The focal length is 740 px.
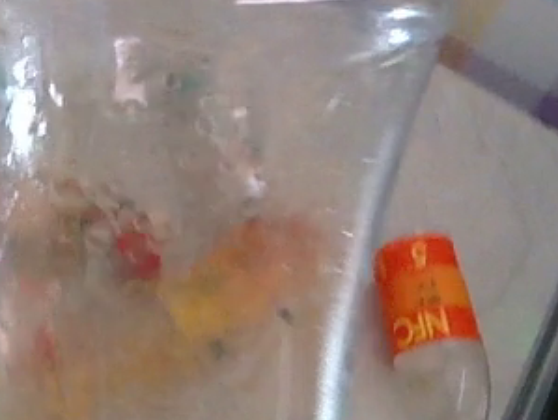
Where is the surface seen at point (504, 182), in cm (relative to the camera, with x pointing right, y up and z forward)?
(19.5, 2.5, 66.7)

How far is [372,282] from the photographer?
0.551 metres

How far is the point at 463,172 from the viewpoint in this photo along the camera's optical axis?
659mm

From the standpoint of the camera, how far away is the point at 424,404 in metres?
0.492

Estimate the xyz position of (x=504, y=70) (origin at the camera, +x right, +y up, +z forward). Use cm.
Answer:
(23.5, 14.8, 80.0)

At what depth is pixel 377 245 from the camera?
579 millimetres

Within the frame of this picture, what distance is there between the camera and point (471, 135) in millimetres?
693

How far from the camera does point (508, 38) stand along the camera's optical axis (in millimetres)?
777

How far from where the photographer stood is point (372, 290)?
0.545 meters

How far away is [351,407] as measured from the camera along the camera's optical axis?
0.485 meters

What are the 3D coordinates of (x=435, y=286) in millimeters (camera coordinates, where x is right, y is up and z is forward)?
(100, -49, 490)

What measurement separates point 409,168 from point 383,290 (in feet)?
0.537

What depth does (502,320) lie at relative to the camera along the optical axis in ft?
1.866
